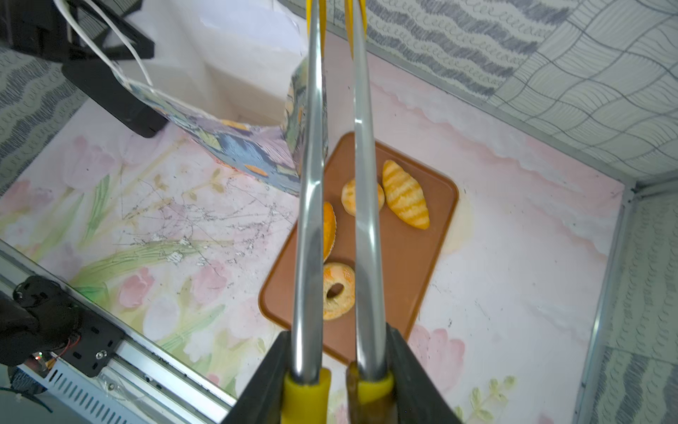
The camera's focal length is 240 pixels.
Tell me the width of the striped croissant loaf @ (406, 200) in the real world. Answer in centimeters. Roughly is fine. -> 7 cm
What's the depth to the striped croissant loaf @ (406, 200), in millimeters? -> 437 mm
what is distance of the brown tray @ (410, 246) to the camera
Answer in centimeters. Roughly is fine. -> 46 cm
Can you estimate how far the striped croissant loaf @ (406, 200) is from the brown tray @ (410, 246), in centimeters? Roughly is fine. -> 9 cm
